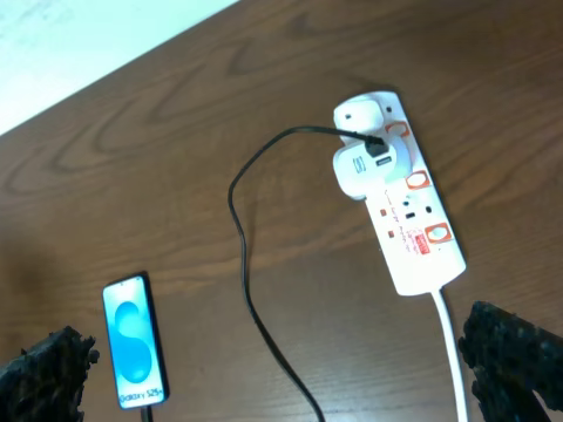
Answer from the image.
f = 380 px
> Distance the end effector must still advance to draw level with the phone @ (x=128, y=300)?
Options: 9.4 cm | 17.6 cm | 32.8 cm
32.8 cm
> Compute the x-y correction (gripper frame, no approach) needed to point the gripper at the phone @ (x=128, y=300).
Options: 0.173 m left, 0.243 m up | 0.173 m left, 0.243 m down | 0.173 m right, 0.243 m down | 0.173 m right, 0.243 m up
0.173 m left, 0.243 m down
